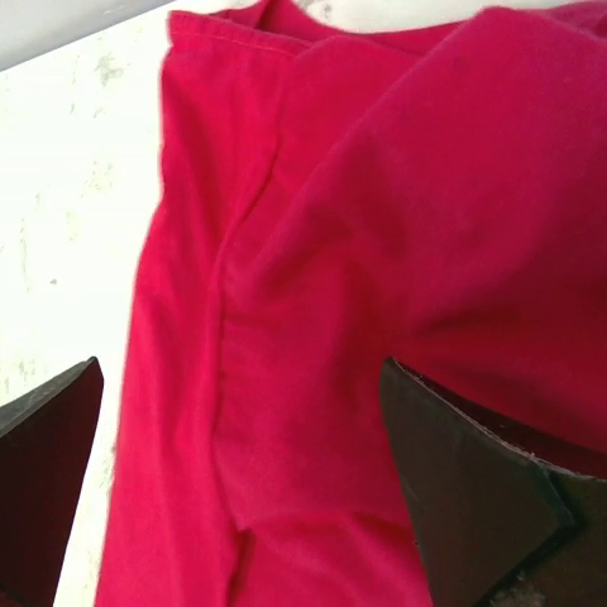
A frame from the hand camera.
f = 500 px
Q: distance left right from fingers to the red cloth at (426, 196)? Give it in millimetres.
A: right 55 millimetres
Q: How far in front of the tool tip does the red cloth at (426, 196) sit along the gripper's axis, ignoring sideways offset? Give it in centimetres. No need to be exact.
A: approx. 4 centimetres
